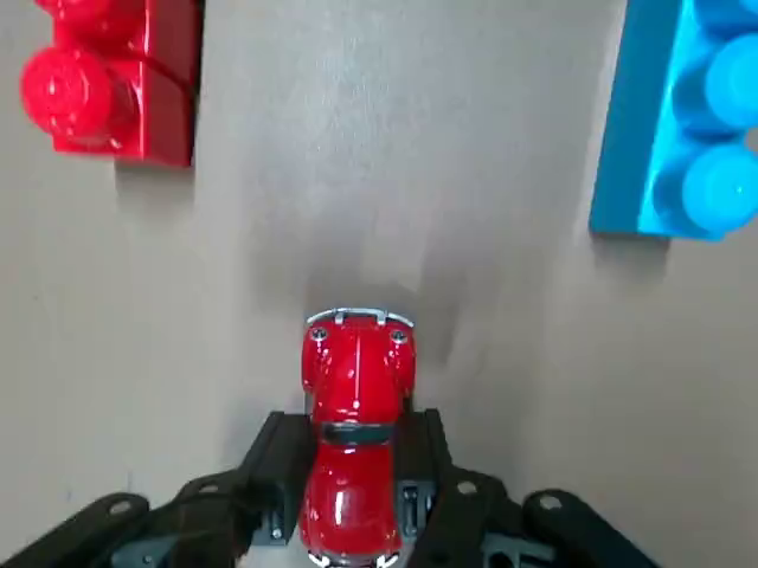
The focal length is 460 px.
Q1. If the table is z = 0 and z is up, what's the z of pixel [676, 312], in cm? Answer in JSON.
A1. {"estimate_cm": 0.0}

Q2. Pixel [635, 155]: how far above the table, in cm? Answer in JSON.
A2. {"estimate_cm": 2.6}

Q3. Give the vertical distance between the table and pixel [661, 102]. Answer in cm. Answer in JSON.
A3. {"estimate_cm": 3.6}

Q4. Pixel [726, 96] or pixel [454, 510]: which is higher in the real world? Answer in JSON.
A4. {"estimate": "pixel [454, 510]"}

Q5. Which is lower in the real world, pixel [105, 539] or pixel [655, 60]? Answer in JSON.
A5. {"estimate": "pixel [655, 60]"}

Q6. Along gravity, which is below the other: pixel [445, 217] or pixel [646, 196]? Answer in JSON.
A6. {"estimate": "pixel [445, 217]"}

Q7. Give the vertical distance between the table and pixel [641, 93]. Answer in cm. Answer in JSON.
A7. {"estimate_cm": 2.3}

